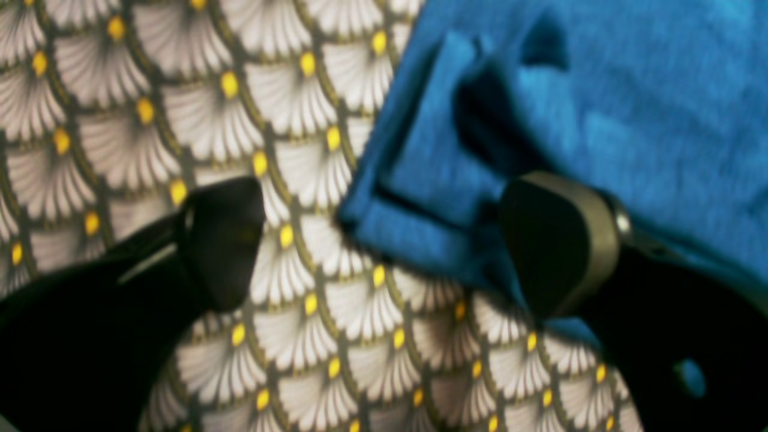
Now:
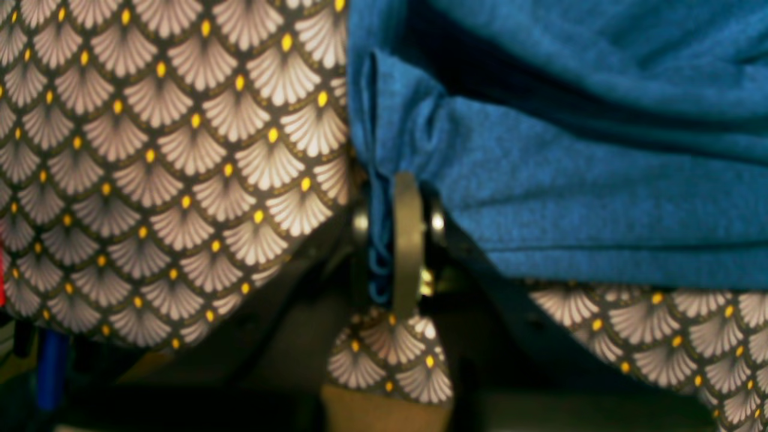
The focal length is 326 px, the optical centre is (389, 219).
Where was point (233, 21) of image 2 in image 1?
[109, 147]
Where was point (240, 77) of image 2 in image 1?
[97, 214]
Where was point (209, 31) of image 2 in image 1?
[67, 147]
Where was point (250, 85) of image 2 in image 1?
[110, 228]
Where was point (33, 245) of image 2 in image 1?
out of view
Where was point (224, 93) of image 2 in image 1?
[66, 229]
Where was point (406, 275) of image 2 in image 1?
moved
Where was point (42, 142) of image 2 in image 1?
out of view
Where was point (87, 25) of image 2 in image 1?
out of view
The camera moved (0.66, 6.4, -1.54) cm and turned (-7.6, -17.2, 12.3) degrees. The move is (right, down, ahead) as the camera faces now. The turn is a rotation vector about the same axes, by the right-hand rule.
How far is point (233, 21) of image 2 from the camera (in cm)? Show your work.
Match in image 1: (109, 147)
Lens distortion: small
Without the rotation = (109, 147) rotated by (7.6, 17.2, -12.3) degrees = (232, 161)
Disparity in y = 161 - 21 = 140 px
Pixels from centre = 161 - 219 = -58 px
Depth = (focal length * move down - pixels from centre * move ahead) / disparity = (326 * 6.4 - (-58) * (-1.54)) / 140 = (2086.4 - 89.32) / 140 = 1997.08 / 140 = 14.3 cm
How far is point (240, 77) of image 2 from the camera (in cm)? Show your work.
Match in image 1: (97, 214)
Lens distortion: small
Without the rotation = (97, 214) rotated by (7.6, 17.2, -12.3) degrees = (239, 217)
Disparity in y = 217 - 77 = 140 px
Pixels from centre = 217 - 219 = -2 px
Depth = (focal length * move down - pixels from centre * move ahead) / disparity = (326 * 6.4 - (-2) * (-1.54)) / 140 = (2086.4 - 3.08) / 140 = 2083.32 / 140 = 14.9 cm
